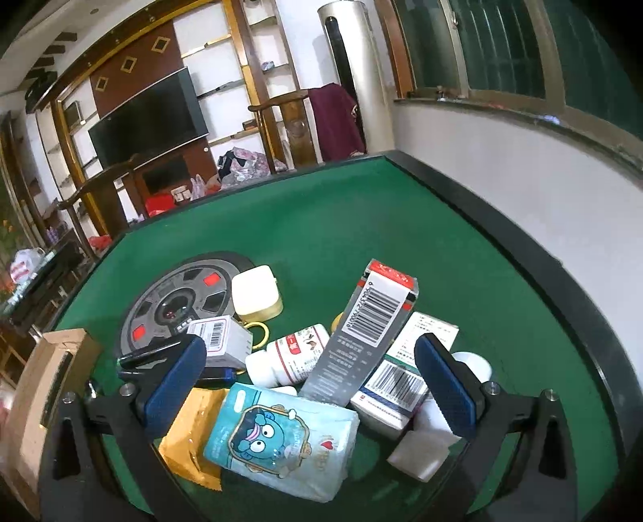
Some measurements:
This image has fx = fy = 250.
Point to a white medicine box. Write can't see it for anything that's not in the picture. (x=402, y=386)
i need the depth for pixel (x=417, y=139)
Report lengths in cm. 150.4 cm
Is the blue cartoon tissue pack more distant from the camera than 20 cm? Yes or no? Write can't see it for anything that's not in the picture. no
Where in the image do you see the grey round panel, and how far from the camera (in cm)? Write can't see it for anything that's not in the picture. (x=181, y=305), 27.6 cm
